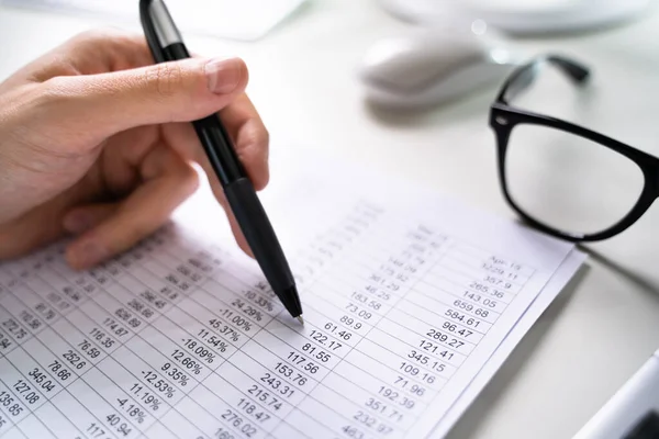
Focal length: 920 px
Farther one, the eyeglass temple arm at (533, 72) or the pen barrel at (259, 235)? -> The eyeglass temple arm is deeper.
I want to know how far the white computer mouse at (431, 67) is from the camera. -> The camera is 44.1cm from the white computer mouse at (431, 67).
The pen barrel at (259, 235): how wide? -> It measures about 1.0cm.
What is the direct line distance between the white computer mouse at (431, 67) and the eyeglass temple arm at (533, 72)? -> Around 5.3cm, point to point.
